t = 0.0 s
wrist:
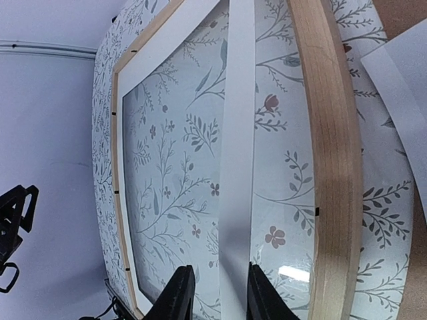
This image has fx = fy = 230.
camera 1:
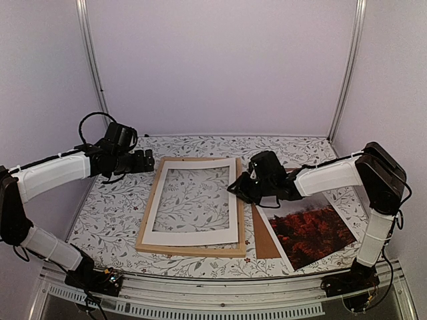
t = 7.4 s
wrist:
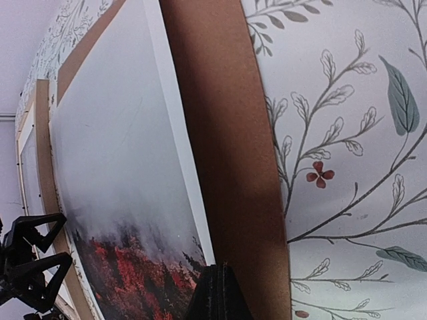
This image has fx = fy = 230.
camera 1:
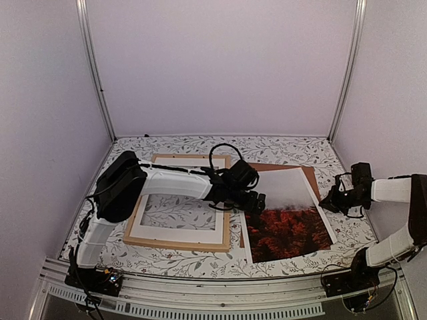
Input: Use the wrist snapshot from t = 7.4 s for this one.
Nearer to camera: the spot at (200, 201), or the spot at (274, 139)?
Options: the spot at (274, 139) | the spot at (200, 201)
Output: the spot at (274, 139)
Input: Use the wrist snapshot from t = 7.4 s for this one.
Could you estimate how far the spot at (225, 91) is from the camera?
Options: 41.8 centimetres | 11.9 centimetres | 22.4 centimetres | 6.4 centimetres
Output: 11.9 centimetres
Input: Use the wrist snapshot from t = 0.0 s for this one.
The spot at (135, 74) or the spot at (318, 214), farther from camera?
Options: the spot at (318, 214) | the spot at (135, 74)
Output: the spot at (135, 74)
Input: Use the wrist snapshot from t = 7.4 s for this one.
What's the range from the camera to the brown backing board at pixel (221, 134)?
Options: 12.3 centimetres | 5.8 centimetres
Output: 12.3 centimetres
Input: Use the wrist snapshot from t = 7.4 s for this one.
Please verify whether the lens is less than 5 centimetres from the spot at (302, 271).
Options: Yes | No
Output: No
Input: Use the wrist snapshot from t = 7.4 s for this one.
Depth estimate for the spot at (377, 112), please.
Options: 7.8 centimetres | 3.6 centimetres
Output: 7.8 centimetres
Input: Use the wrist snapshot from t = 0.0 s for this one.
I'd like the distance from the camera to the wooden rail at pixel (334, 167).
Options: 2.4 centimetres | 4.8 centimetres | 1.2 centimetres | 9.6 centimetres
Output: 9.6 centimetres
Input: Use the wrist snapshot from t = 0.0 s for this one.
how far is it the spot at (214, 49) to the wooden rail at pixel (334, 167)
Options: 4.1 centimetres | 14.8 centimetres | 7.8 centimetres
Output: 14.8 centimetres
